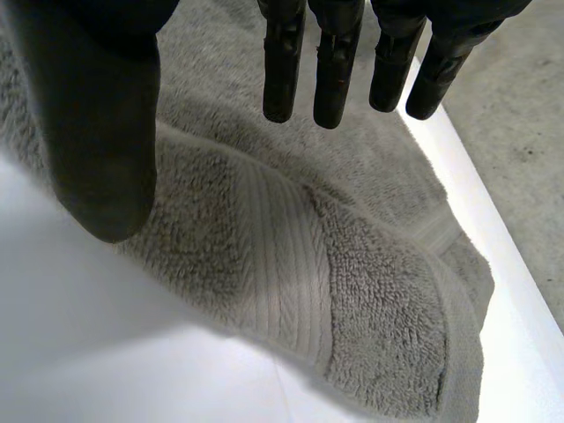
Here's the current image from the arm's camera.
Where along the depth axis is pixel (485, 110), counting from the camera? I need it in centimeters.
roughly 57.7 cm

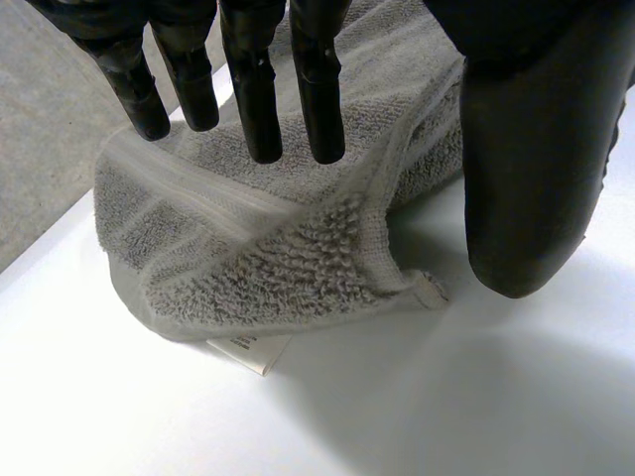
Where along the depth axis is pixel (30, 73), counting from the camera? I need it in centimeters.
roughly 55.5 cm

